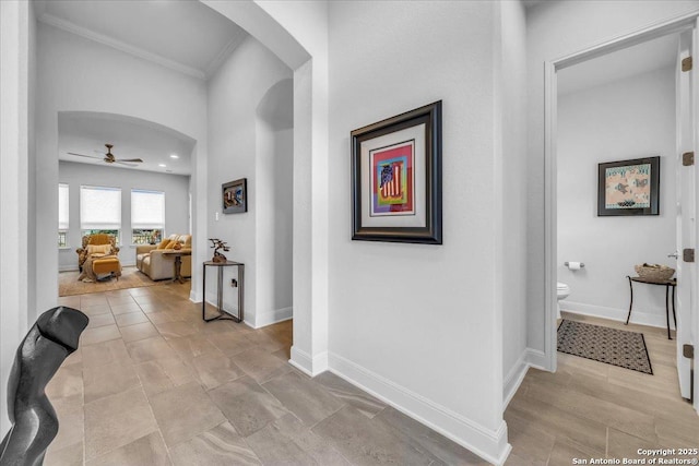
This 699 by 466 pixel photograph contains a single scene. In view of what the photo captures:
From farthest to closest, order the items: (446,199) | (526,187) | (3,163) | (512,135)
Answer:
(526,187) > (512,135) > (446,199) > (3,163)

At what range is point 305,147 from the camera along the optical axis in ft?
7.25

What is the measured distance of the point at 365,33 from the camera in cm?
196

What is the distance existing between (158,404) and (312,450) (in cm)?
110

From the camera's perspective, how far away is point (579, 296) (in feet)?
11.8

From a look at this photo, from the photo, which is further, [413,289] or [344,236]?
[344,236]

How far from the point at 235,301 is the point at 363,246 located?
2333mm

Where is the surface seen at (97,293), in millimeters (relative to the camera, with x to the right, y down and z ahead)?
(-4408, 1052, 4891)

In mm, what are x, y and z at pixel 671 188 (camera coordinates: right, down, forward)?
(3545, -494, 3078)

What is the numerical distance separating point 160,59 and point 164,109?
680 mm

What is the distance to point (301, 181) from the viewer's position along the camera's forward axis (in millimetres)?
2244

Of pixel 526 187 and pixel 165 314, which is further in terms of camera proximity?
pixel 165 314

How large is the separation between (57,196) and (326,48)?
332 centimetres

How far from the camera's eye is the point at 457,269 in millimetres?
1483

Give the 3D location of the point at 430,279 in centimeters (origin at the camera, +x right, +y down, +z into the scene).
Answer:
(46, 27, 159)

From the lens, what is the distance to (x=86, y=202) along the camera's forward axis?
7.92m

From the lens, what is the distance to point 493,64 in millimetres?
1350

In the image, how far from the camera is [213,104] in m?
4.08

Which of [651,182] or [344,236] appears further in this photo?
[651,182]

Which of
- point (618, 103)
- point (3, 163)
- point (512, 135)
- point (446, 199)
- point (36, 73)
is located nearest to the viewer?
point (3, 163)

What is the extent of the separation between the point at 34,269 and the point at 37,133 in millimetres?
1419

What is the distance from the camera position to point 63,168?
7.59m

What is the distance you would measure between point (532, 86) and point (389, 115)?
1437 millimetres
